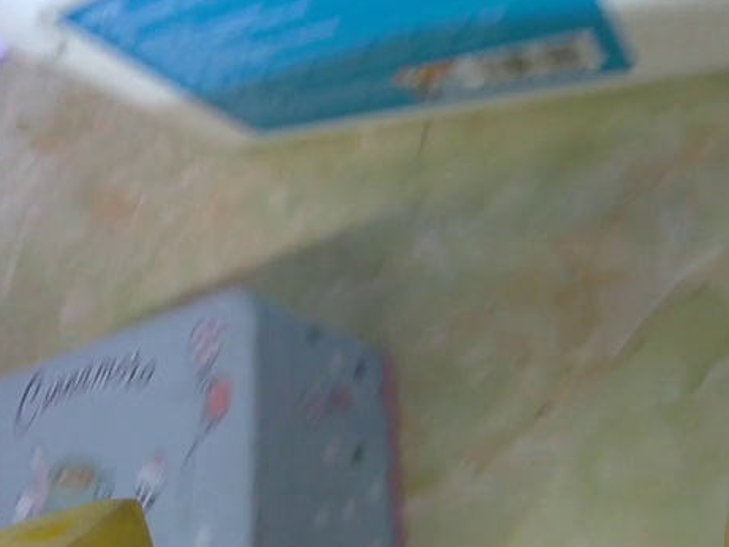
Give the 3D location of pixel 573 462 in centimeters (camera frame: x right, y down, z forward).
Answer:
(6.6, 6.0, 18.8)

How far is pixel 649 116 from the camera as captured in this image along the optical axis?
20.7cm

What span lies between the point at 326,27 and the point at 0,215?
406mm

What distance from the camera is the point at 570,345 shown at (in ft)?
0.656

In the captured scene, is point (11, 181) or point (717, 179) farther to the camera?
point (11, 181)

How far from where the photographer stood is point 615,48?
7.37 inches

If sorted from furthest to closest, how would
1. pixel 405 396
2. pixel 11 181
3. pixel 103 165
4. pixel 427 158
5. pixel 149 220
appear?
pixel 11 181 → pixel 103 165 → pixel 149 220 → pixel 427 158 → pixel 405 396

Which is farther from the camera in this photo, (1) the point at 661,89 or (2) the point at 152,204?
(2) the point at 152,204

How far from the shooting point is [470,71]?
218 millimetres

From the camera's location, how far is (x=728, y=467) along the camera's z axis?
162 mm

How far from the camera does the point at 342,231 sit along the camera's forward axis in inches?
10.98

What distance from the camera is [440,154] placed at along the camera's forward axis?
0.258 metres

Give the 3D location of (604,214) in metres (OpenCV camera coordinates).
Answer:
(0.083, -0.021, 0.206)

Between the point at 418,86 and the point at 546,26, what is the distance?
62 mm

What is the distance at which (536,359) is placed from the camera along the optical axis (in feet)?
0.675

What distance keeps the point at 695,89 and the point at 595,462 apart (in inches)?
5.09

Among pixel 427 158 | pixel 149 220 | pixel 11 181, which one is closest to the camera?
pixel 427 158

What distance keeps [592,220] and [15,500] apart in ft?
0.750

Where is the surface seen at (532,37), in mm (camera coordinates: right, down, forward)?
(53, -75, 191)

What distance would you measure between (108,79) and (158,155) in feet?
0.386

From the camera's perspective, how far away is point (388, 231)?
0.862 feet

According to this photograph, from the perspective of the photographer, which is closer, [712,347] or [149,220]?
[712,347]

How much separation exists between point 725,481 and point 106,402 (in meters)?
0.194
